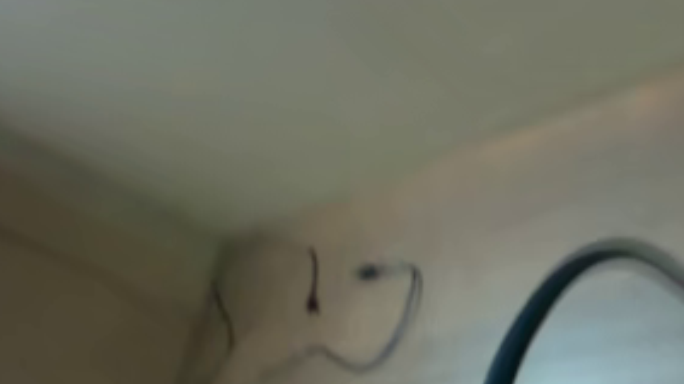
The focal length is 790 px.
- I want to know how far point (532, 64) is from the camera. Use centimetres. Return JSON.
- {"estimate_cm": 64.4}
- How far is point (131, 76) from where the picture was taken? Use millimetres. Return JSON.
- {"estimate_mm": 798}
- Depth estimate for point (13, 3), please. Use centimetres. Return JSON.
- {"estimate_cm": 74.1}
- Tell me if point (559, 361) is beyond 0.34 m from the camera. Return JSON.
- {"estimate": true}
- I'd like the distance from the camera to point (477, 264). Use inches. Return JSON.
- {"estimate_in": 27.0}
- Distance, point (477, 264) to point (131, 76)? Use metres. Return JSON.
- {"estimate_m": 0.377}
